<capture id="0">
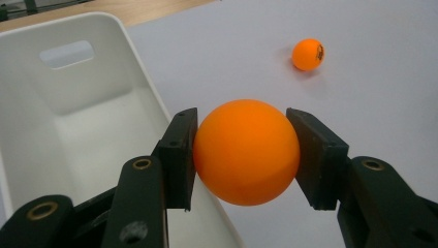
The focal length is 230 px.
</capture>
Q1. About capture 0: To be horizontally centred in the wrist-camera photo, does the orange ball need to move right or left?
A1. Left.

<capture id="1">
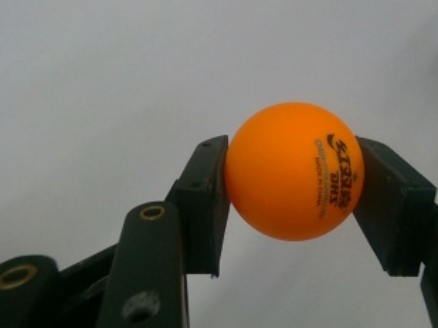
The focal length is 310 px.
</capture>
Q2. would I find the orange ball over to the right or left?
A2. Right.

